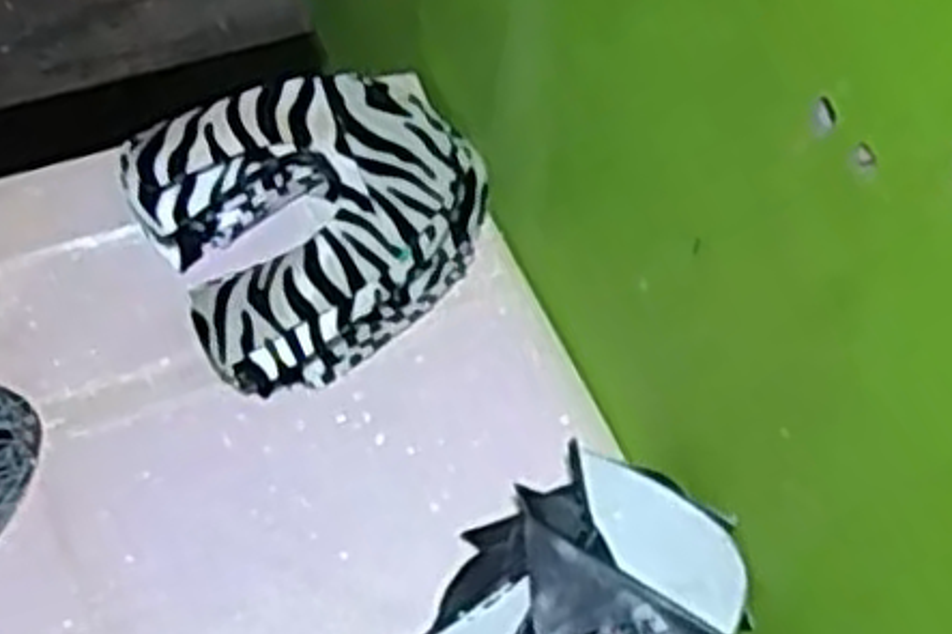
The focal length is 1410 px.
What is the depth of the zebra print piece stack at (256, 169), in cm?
78.2
